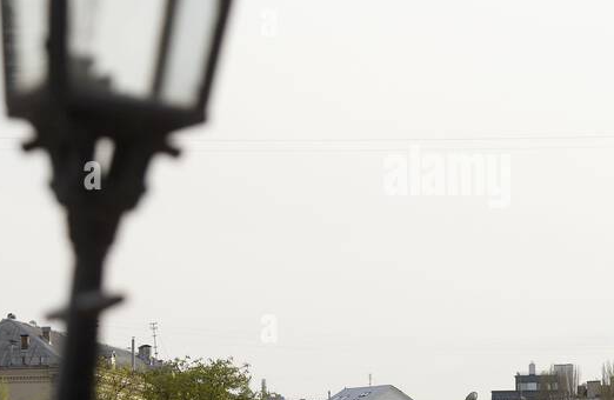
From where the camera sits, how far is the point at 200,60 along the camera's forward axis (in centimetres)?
740

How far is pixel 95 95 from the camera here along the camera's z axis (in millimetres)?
7334

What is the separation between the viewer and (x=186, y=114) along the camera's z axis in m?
7.38

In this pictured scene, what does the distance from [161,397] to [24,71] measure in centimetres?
5763

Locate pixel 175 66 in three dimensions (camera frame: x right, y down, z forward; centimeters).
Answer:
(-37, -37, 738)

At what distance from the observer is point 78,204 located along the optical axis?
7495mm

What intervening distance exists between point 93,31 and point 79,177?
426mm

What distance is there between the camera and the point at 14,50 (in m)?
7.47

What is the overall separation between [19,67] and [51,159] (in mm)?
273

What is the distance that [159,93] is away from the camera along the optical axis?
24.2 feet

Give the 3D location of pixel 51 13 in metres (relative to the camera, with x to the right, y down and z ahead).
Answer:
(-0.70, -0.51, 7.28)

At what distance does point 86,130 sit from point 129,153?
0.16m

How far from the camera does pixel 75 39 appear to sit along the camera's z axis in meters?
7.29

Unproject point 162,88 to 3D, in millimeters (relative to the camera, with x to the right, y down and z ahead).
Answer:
(-401, -310, 7384)

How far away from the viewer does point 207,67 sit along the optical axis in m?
7.40

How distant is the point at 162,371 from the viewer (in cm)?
6574
